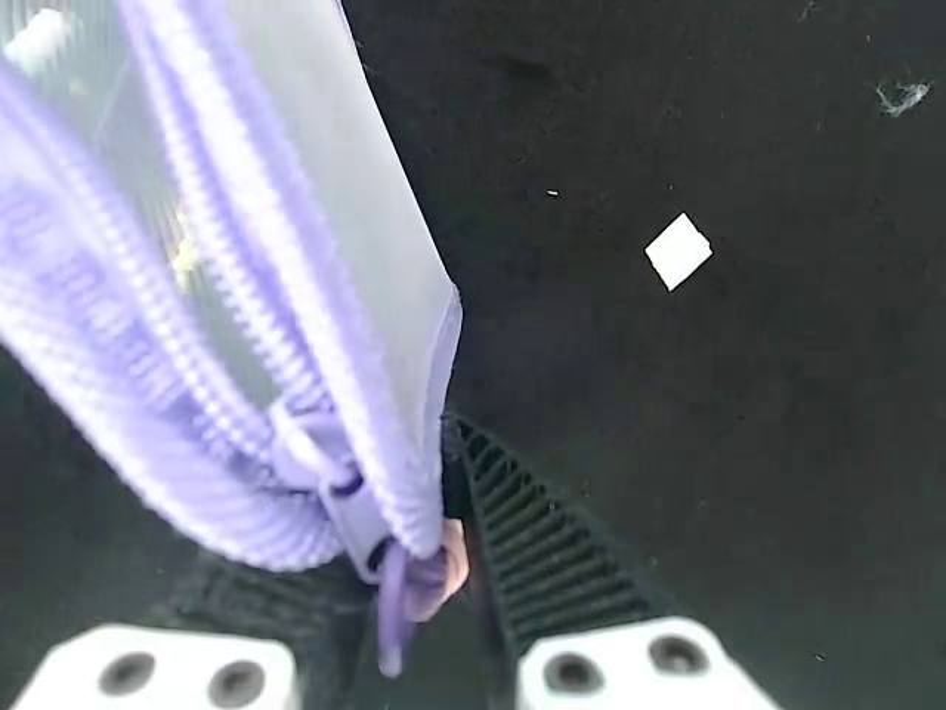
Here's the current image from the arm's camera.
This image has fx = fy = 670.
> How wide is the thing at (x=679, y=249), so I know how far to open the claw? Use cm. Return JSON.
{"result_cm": 2.5}
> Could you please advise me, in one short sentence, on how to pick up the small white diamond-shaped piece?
Please pinch it gently by its edges, as it looks small and flat against the dark surface.
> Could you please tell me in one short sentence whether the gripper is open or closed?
The gripper is partly closed, with its fingers drawn in towards each other.
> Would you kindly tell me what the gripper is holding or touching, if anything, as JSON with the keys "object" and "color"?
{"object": "zippered pouch", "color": "purple and translucent white"}
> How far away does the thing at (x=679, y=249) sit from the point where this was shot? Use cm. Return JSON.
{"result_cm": 27.9}
